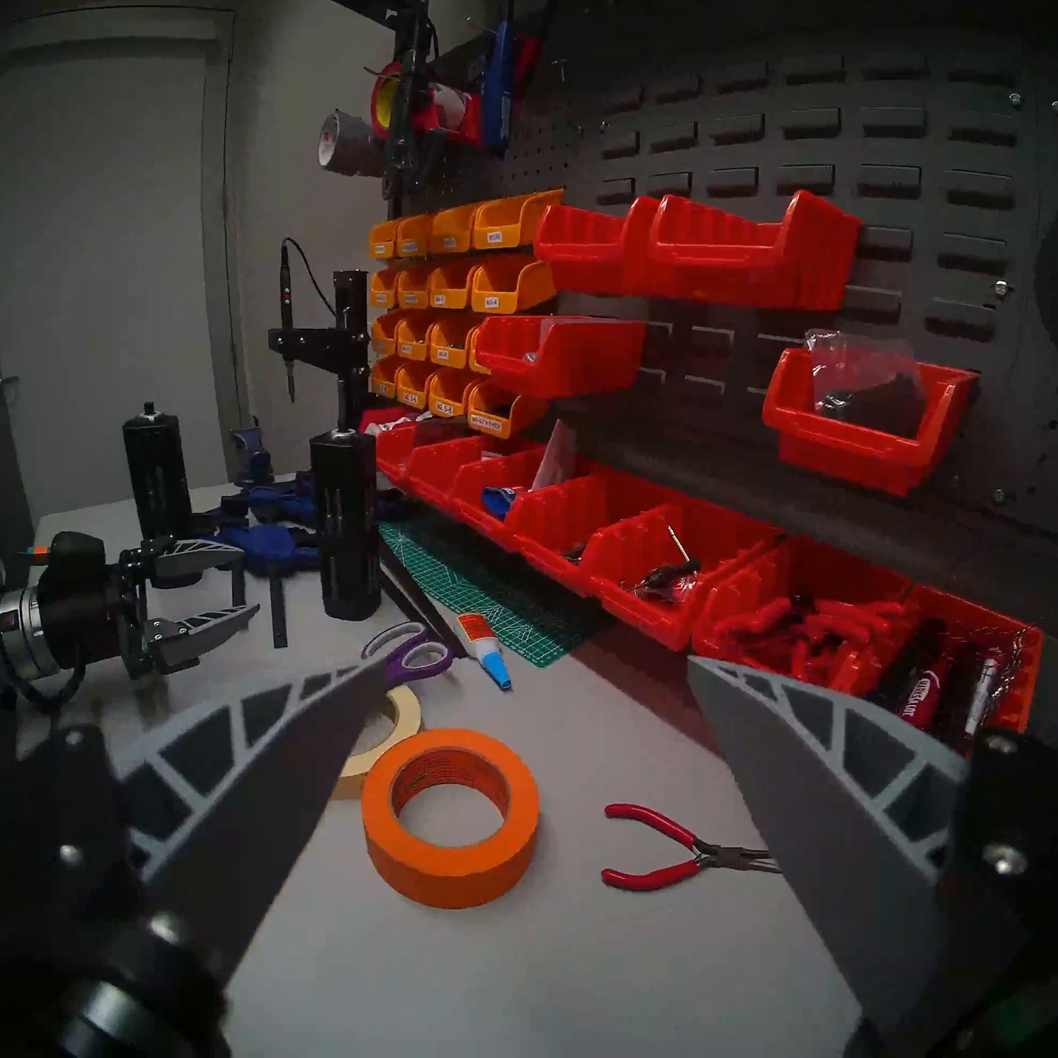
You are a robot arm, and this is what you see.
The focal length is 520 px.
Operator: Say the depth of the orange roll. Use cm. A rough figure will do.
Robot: 29
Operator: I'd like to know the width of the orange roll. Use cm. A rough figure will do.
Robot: 11
